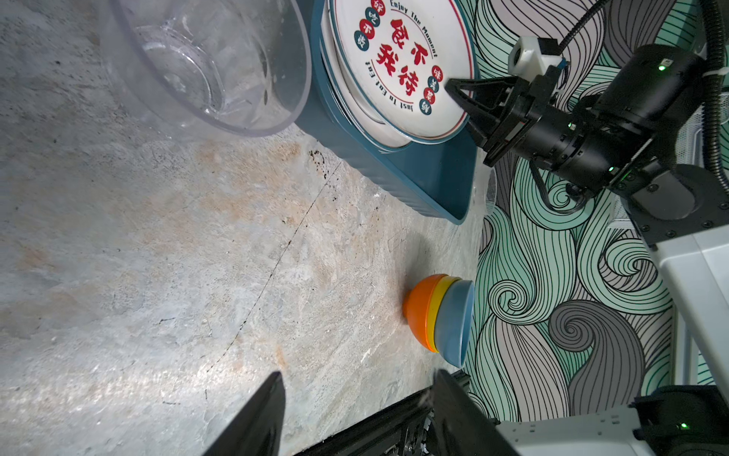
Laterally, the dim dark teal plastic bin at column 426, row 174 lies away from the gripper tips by 0.124 meters right.
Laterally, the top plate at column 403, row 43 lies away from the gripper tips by 0.053 meters right.
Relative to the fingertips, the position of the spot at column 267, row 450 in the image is lower.
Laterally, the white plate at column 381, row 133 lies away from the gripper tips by 0.026 meters right.
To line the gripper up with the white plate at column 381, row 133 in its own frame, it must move 0.057 meters up.
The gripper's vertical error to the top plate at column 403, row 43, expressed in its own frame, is 0.137 meters up.
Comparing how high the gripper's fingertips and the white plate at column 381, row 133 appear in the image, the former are lower.
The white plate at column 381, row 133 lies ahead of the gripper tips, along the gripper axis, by 0.213 meters.
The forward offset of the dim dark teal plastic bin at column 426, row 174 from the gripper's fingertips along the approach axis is 0.379 meters.
